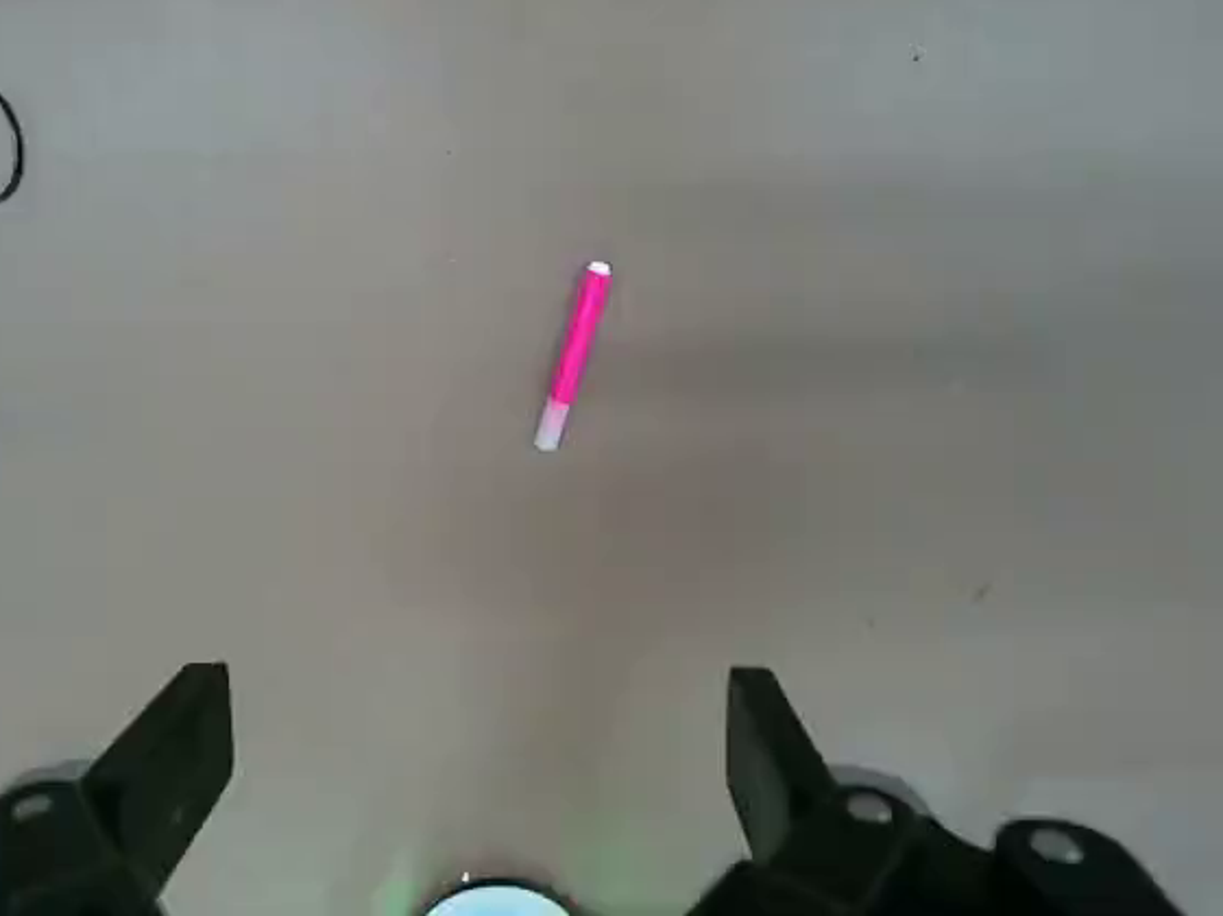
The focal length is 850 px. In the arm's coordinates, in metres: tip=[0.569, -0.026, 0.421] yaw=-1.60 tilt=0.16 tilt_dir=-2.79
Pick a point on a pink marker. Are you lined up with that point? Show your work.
Pink marker: at (596, 282)
Going straight down, the gripper lands at: (489, 308)
Gap right in the image ≈ 0.070 m
Gap up in the image ≈ 0.017 m
Image right, in the arm's axes = (cos(yaw), sin(yaw)) = (cos(-1.60), sin(-1.60)) = (-0.029, -1.000)
Image up, in the arm's axes = (-sin(yaw), cos(yaw)) = (1.000, -0.029)
Move = gap right · image right + gap up · image up = 0.070 · (-0.029, -1.000) + 0.017 · (1.000, -0.029) = (0.015, -0.070) m
New position = tip + move = (0.569, -0.026) + (0.015, -0.070) = (0.584, -0.096) m
Distance to move = √(0.015² + (-0.070)²) = 0.072 m
Lined up (within 0.02 m)? 0.072 ≥ 0.02, so no
